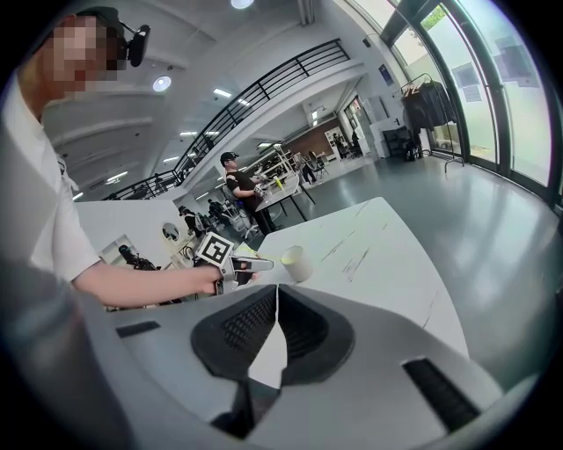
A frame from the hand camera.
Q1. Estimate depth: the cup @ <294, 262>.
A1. 387 millimetres

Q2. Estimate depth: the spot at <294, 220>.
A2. 2765 millimetres

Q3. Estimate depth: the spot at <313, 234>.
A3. 626 millimetres

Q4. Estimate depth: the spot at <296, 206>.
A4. 1753 millimetres

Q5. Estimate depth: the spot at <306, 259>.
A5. 409 millimetres

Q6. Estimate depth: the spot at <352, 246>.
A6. 431 millimetres

